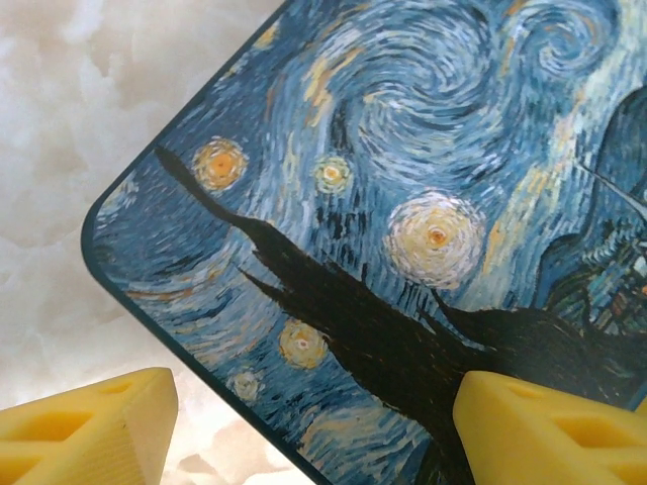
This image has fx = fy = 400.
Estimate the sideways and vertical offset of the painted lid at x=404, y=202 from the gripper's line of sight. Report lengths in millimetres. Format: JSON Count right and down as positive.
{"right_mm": 20, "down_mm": -39}

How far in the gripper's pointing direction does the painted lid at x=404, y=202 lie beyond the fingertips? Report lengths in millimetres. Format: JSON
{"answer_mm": 21}

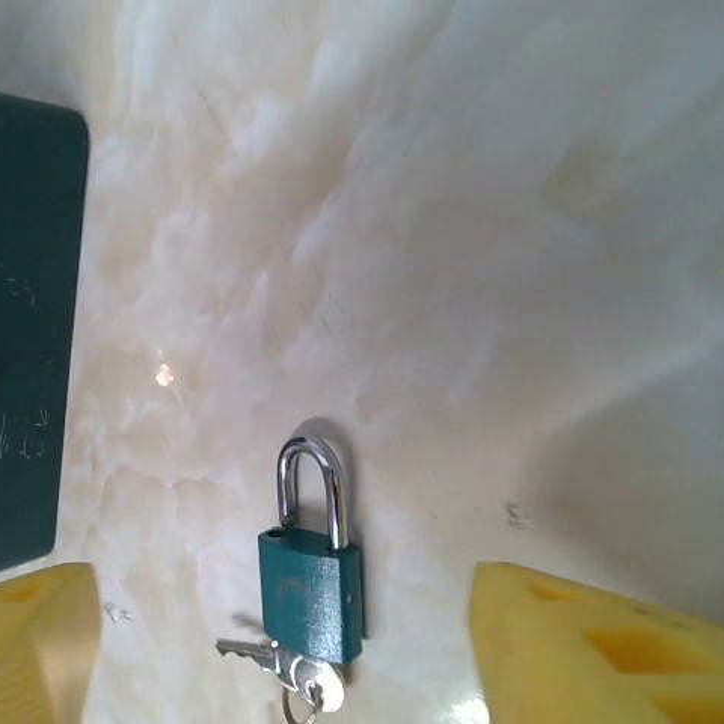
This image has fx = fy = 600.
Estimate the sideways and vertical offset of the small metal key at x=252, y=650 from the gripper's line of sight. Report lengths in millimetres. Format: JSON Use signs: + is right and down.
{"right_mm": -8, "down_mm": 60}

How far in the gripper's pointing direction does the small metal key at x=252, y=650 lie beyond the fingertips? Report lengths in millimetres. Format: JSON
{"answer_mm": 38}

